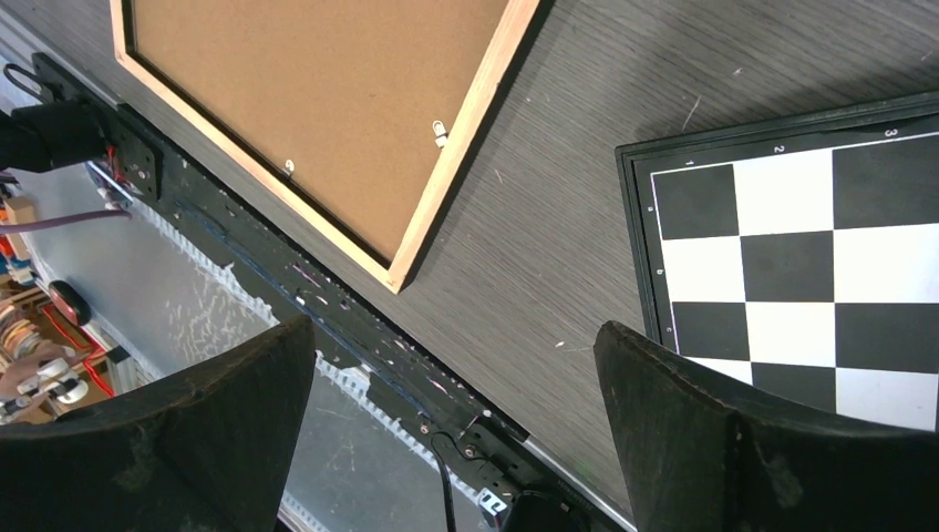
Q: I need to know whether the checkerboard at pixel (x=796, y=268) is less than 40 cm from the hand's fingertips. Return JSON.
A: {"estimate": true}
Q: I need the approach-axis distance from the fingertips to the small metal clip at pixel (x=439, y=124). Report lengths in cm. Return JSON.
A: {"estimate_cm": 17.6}
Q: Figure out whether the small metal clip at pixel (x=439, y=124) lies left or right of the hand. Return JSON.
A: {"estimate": "left"}
